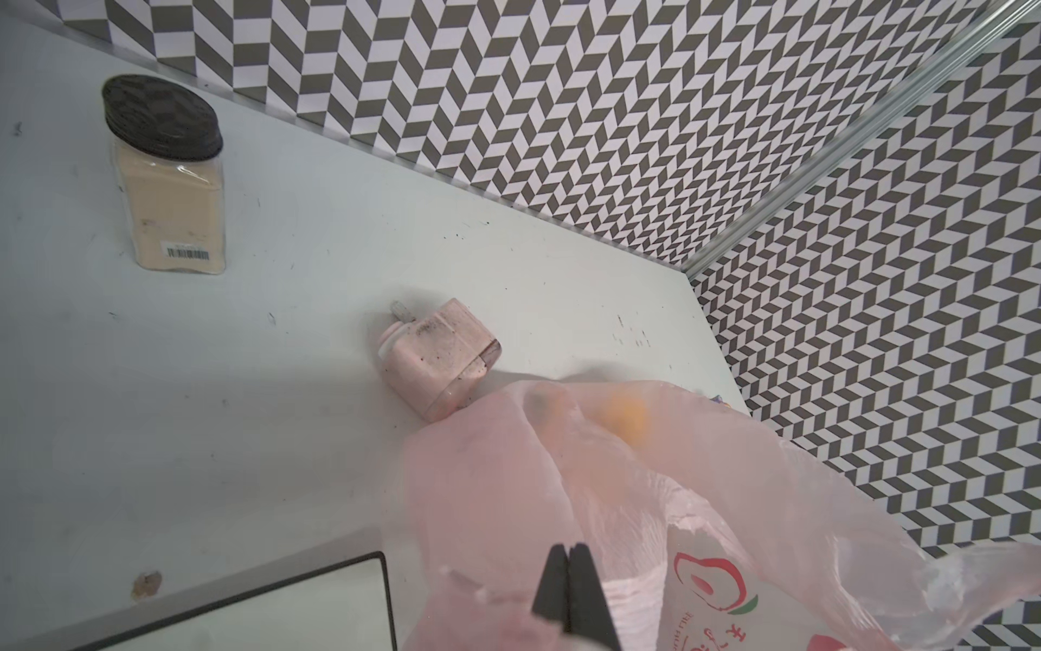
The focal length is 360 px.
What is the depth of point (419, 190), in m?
0.426
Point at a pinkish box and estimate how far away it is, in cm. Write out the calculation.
Pixel: (437, 358)
Opposite edges: (398, 394), (476, 318)
Apparent span = √((476 - 398)² + (394 - 318)²) = 109 px
Actual span ≈ 8.7 cm
Distance = focal length · actual span / apparent span = 360 · 8.7 / 109 = 28.7 cm
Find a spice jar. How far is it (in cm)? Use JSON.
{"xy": [166, 186], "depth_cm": 20.1}
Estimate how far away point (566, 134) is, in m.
0.496
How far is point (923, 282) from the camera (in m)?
0.584
